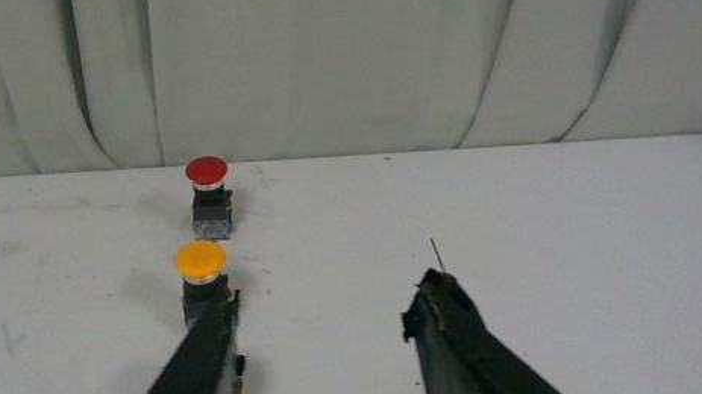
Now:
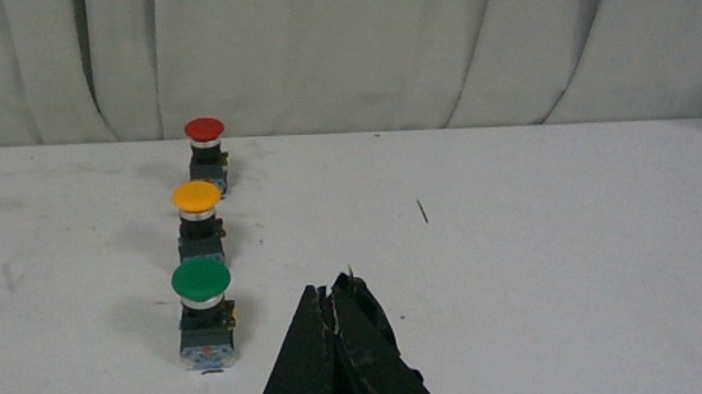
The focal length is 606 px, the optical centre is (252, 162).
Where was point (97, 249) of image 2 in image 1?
[99, 301]
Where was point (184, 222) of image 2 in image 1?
[188, 285]
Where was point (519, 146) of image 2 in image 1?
[536, 168]
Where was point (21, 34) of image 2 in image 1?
[11, 68]
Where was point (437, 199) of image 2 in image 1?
[452, 235]
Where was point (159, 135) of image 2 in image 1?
[161, 162]
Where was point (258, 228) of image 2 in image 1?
[265, 273]
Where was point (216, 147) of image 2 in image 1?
[219, 189]
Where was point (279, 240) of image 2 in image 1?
[288, 288]
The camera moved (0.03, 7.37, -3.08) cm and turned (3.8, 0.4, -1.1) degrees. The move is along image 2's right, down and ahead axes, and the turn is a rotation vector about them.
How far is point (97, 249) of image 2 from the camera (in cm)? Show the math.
Same point in image 1: (99, 301)
Lens distortion: small
Without the rotation = (99, 301) rotated by (-3.8, -0.4, 1.1) degrees = (89, 341)
Disparity in y = 341 - 249 = 92 px
Pixels from centre = 341 - 162 = 179 px
Depth = (focal length * move down - pixels from centre * move ahead) / disparity = (606 * 7.37 - 179 * (-3.08)) / 92 = (4466.22 - (-551.32)) / 92 = 5017.54 / 92 = 54.5 cm
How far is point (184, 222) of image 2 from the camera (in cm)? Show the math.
Same point in image 1: (188, 285)
Lens distortion: small
Without the rotation = (188, 285) rotated by (-3.8, -0.4, 1.1) degrees = (180, 326)
Disparity in y = 326 - 222 = 104 px
Pixels from centre = 326 - 162 = 164 px
Depth = (focal length * move down - pixels from centre * move ahead) / disparity = (606 * 7.37 - 164 * (-3.08)) / 104 = (4466.22 - (-505.12)) / 104 = 4971.34 / 104 = 47.8 cm
